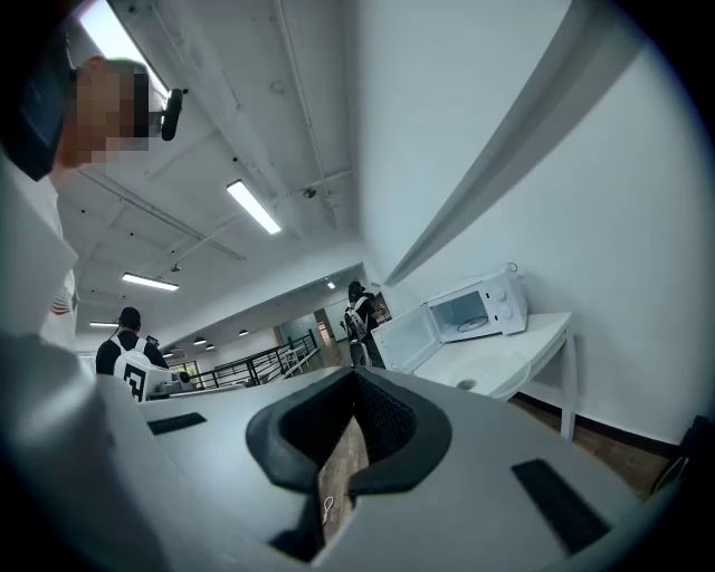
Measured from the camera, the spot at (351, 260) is 3861 millimeters away.
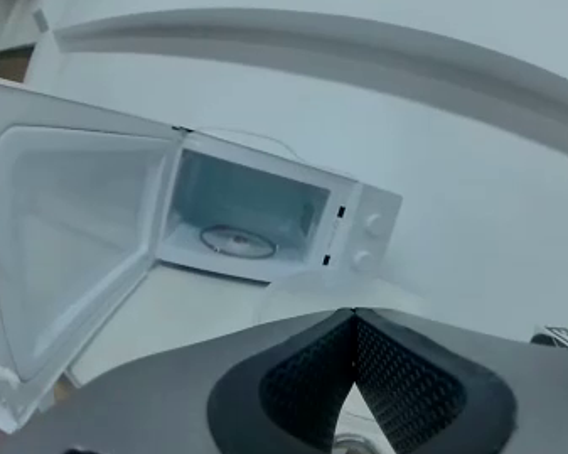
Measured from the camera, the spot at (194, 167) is 661 millimeters away.
